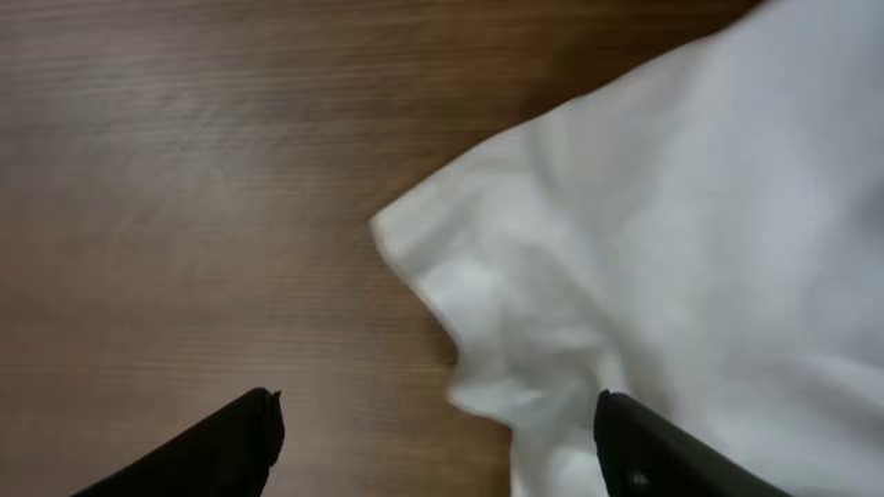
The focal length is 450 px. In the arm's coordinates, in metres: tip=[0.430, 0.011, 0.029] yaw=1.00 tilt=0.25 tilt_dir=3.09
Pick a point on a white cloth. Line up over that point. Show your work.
White cloth: at (637, 253)
Where the gripper would land: (455, 334)
Gap right in the picture ≈ 0.049 m
Gap up in the picture ≈ 0.027 m
Picture right, in the arm's axes = (cos(yaw), sin(yaw)) = (cos(1.00), sin(1.00)) = (0.540, 0.841)
Picture up, in the arm's axes = (-sin(yaw), cos(yaw)) = (-0.841, 0.540)
Move = gap right · picture right + gap up · picture up = 0.049 · (0.540, 0.841) + 0.027 · (-0.841, 0.540) = (0.004, 0.056) m
New position = tip + move = (0.430, 0.011) + (0.004, 0.056) = (0.434, 0.067) m
Length of the move = √(0.004² + 0.056²) = 0.056 m
Lined up to begin with (within 0.02 m)? 0.056 ≥ 0.02, so no
